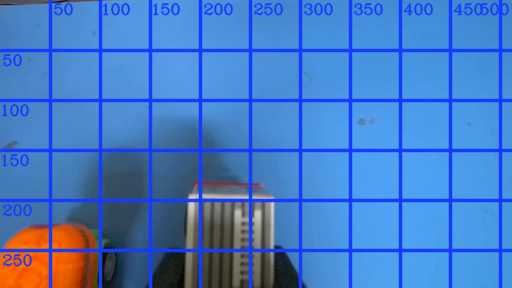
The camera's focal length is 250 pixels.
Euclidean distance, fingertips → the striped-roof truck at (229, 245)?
0.025 metres

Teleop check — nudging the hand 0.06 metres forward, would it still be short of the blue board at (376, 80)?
yes

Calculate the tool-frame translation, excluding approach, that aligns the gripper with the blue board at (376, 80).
right by 0.088 metres, then up by 0.039 metres

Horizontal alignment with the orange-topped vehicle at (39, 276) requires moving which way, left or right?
left

